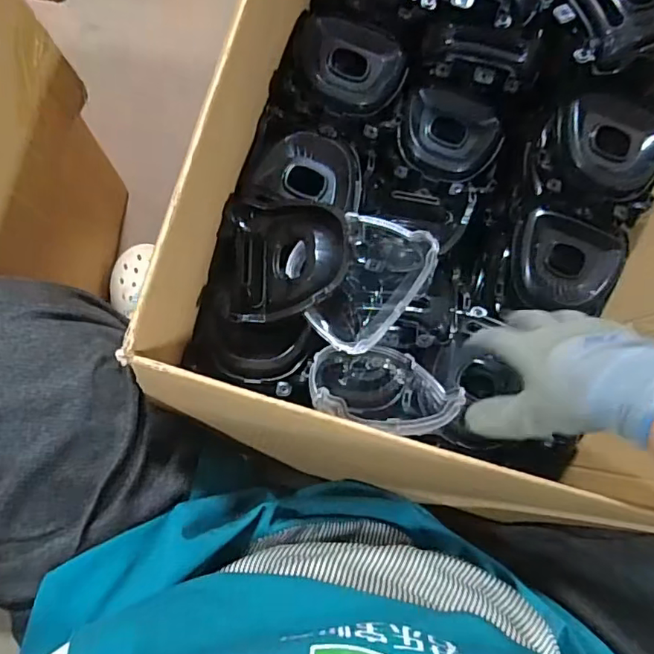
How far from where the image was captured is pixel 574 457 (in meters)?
0.58

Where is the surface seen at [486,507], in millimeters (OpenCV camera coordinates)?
(151, 172, 508)

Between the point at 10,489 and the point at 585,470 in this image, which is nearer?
the point at 10,489

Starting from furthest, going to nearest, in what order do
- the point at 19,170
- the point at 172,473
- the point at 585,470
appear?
the point at 585,470 → the point at 19,170 → the point at 172,473

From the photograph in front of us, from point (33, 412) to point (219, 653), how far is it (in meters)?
0.21

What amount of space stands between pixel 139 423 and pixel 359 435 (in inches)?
6.83

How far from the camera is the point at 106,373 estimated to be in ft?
1.30

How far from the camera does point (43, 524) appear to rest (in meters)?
0.35

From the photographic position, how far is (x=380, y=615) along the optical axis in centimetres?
28.7

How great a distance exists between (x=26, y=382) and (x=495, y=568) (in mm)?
394

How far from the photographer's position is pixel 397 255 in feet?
2.00

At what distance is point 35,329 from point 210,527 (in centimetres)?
19.3

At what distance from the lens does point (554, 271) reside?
0.61 metres

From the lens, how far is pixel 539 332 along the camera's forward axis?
0.42 metres

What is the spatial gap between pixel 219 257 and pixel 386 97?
254mm

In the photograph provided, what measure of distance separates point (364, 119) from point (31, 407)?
0.44 metres

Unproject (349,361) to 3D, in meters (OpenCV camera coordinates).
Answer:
(0.023, 0.037, 0.566)

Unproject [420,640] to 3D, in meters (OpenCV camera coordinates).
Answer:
(0.048, 0.162, 0.271)

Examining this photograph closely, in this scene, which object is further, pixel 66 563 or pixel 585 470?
pixel 585 470

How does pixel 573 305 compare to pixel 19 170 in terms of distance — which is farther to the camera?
pixel 573 305

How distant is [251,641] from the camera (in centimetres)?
25.6

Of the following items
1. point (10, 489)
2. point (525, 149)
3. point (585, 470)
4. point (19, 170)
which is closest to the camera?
point (10, 489)

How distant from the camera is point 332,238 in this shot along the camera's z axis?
540 millimetres
